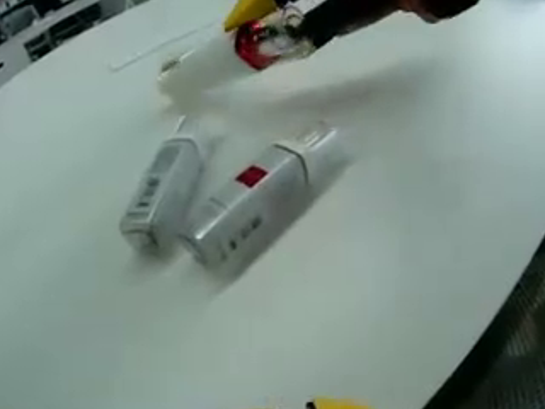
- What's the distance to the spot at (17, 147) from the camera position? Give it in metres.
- Its depth is about 0.407m.
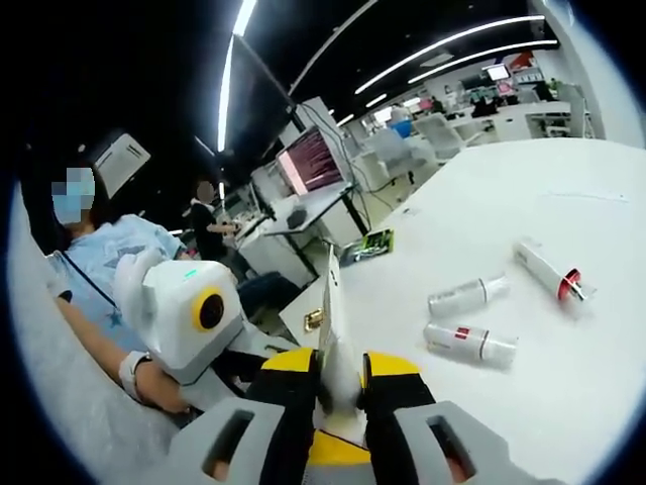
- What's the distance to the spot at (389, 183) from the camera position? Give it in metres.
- Its depth is about 3.337m.
